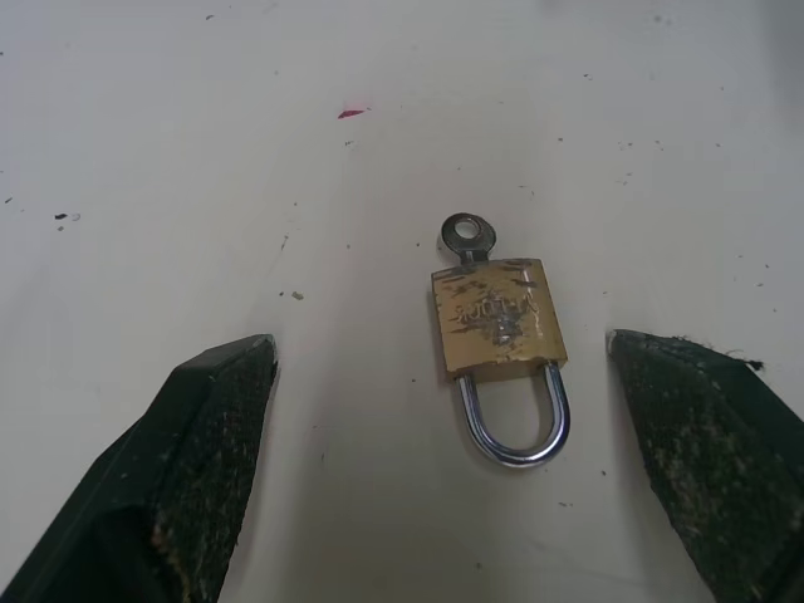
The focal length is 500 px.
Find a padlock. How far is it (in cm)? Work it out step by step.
Position in the image: (498, 320)
Opposite edges: (442, 350), (558, 327)
Size in pixels = √((558 − 442)² + (350 − 327)²) = 118 px
Actual size ≈ 2.3 cm
Distance = focal length × actual size ÷ size in pixels = 500 × 2.3 ÷ 118 = 9.7 cm
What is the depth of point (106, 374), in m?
0.11
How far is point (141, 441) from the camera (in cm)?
6.3
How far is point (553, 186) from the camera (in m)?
0.12
